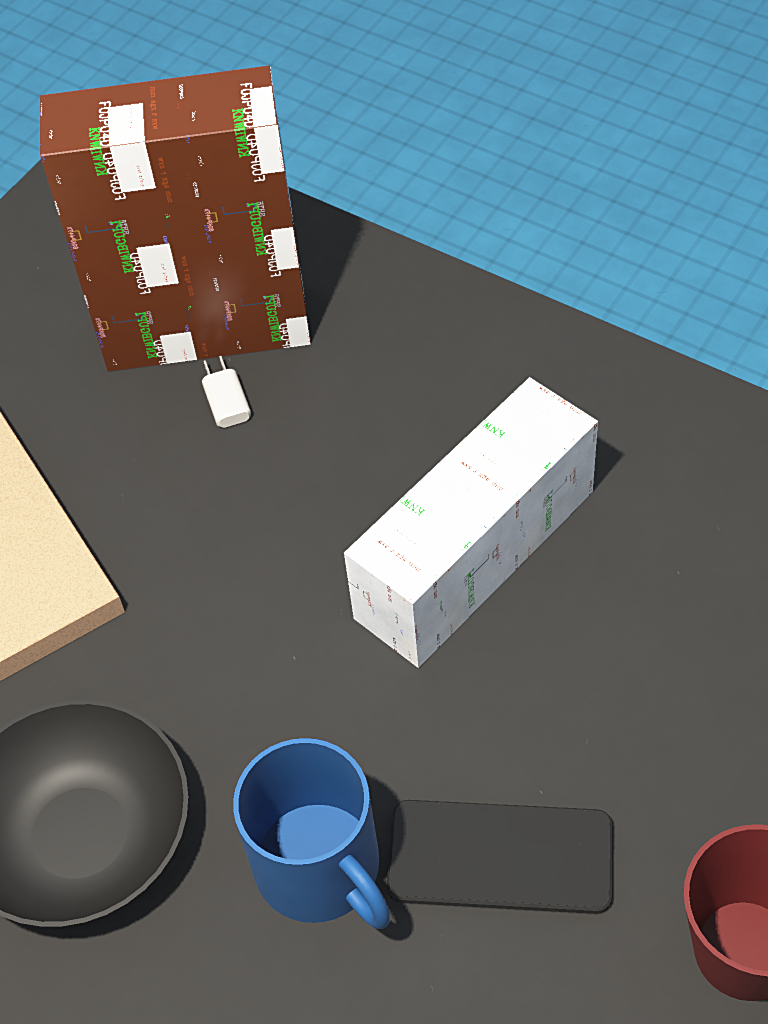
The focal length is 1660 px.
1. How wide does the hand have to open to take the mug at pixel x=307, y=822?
7.9 cm
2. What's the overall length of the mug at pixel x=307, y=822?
12.0 cm
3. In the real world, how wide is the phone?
6.7 cm
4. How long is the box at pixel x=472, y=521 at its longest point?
21.1 cm
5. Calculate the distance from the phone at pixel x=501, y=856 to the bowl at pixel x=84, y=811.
27.5 cm
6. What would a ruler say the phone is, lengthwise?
14.0 cm
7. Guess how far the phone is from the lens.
105.2 cm
